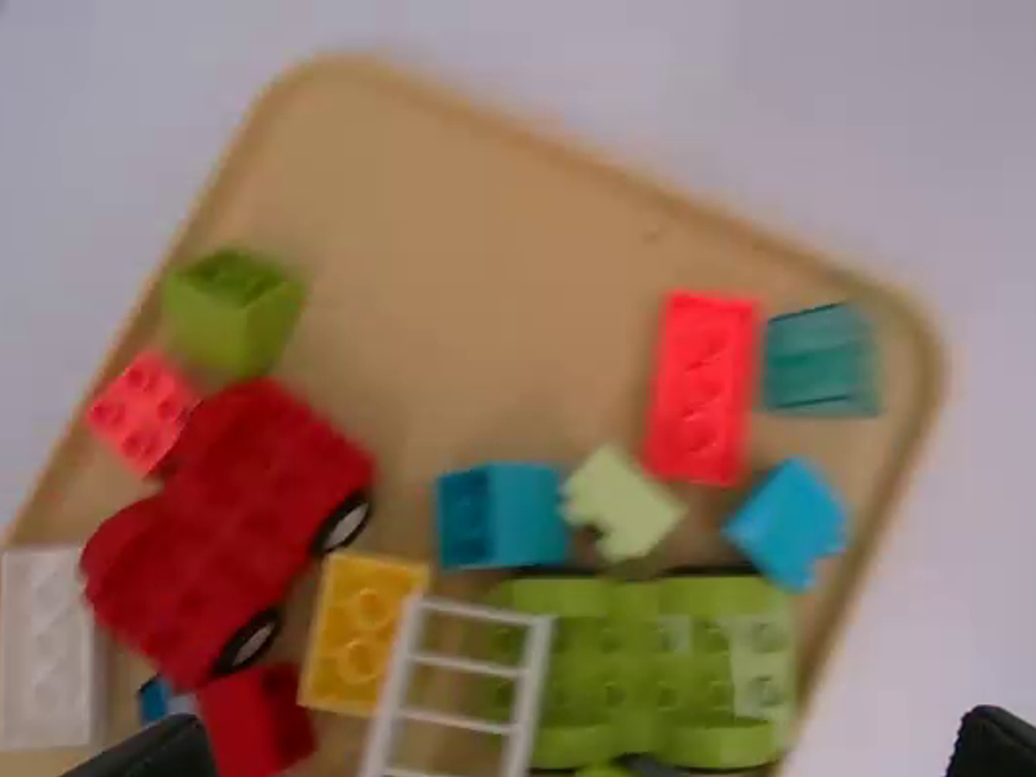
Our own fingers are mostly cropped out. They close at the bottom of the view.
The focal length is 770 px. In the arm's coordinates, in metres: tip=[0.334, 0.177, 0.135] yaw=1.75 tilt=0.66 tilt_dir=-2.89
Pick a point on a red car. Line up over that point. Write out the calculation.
Red car: pixel (232, 531)
Going straight down, the gripper lands at: (609, 681)
Error right in the picture ≈ -0.119 m
Error up in the picture ≈ 0.047 m
Picture right, in the arm's axes = (cos(yaw), sin(yaw)) = (cos(1.75), sin(1.75)) = (-0.178, 0.984)
Picture up, in the arm's axes = (-sin(yaw), cos(yaw)) = (-0.984, -0.178)
Move = error right * picture right + error up * picture up = -0.119 * (-0.178, 0.984) + 0.047 * (-0.984, -0.178) = (-0.025, -0.125) m
Goal = tip + move = (0.334, 0.177) + (-0.025, -0.125) = (0.309, 0.052) m
Distance to move = sqrt((-0.025)^2 + (-0.125)^2) = 0.127 m
Lined up to begin with (within 0.02 m)? 0.127 >= 0.02, so no
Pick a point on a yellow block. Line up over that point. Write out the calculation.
Yellow block: pixel (341, 666)
Going straight down, the gripper lands at: (609, 681)
Error right in the picture ≈ -0.082 m
Error up in the picture ≈ 0.005 m
Picture right, in the arm's axes = (cos(yaw), sin(yaw)) = (cos(1.75), sin(1.75)) = (-0.178, 0.984)
Picture up, in the arm's axes = (-sin(yaw), cos(yaw)) = (-0.984, -0.178)
Move = error right * picture right + error up * picture up = -0.082 * (-0.178, 0.984) + 0.005 * (-0.984, -0.178) = (0.010, -0.082) m
Goal = tip + move = (0.334, 0.177) + (0.010, -0.082) = (0.344, 0.095) m
Distance to move = sqrt(0.010^2 + (-0.082)^2) = 0.083 m
Lined up to begin with (within 0.02 m)? 0.083 >= 0.02, so no
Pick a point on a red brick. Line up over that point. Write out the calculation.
Red brick: pixel (704, 388)
Going straight down, the gripper lands at: (609, 681)
Error right in the picture ≈ 0.032 m
Error up in the picture ≈ 0.094 m
Picture right, in the arm's axes = (cos(yaw), sin(yaw)) = (cos(1.75), sin(1.75)) = (-0.178, 0.984)
Picture up, in the arm's axes = (-sin(yaw), cos(yaw)) = (-0.984, -0.178)
Move = error right * picture right + error up * picture up = 0.032 * (-0.178, 0.984) + 0.094 * (-0.984, -0.178) = (-0.098, 0.015) m
Goal = tip + move = (0.334, 0.177) + (-0.098, 0.015) = (0.236, 0.192) m
Distance to move = sqrt((-0.098)^2 + 0.015^2) = 0.099 m
Lined up to begin with (within 0.02 m)? 0.099 >= 0.02, so no
